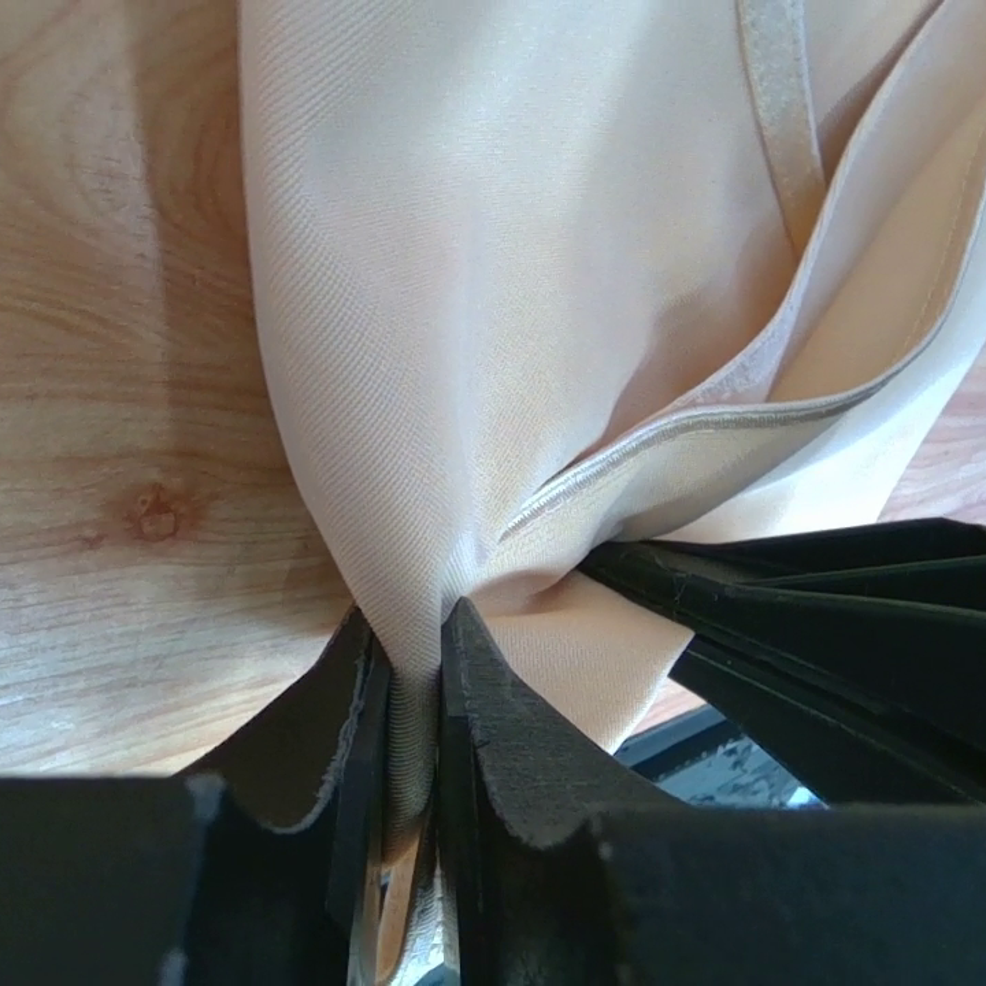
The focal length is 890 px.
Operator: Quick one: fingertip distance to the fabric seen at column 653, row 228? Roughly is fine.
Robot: 7 cm
